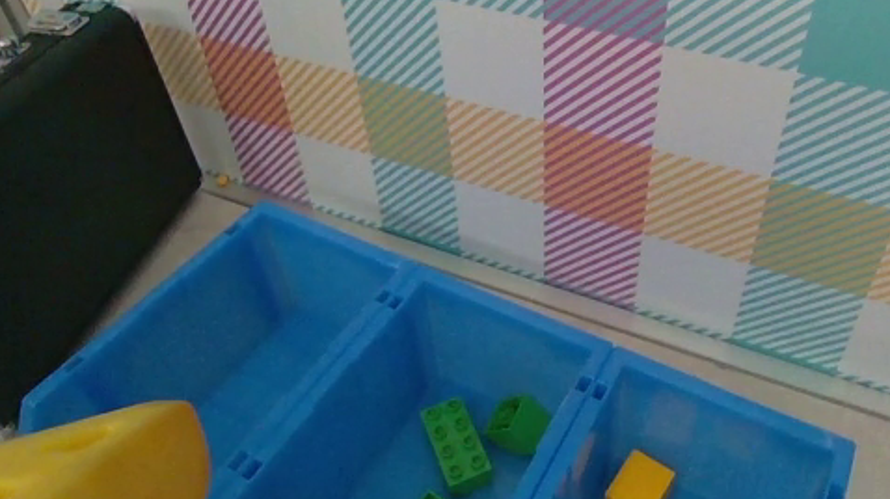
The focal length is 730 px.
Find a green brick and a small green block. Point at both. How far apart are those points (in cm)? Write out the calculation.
Green brick: pixel (518, 423), depth ≈ 52.4 cm
Small green block: pixel (464, 464), depth ≈ 50.4 cm
Difference across the image ≈ 4.2 cm
Depth difference = 52.4 - 50.4 = 2.0 cm
Total distance = sqrt(difference across the image^2 + depth difference^2) = sqrt(4.2^2 + 2.0^2) = 4.7 cm
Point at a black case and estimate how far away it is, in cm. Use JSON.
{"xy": [80, 161], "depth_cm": 57.6}
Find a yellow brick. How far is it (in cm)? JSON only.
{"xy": [633, 498], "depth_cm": 47.7}
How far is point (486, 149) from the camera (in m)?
0.613
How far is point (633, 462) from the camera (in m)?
0.493
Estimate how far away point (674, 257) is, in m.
0.600
